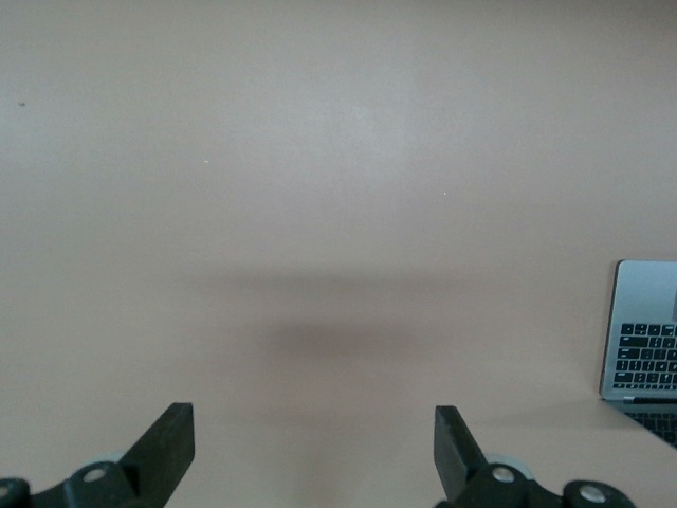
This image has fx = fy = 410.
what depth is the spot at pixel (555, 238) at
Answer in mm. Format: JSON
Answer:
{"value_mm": 570}
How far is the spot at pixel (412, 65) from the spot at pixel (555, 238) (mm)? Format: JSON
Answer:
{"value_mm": 309}
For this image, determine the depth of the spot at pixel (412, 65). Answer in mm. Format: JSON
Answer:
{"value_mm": 536}
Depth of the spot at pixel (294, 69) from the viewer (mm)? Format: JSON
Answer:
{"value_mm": 539}
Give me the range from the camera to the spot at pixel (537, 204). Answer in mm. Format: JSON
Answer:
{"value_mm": 563}
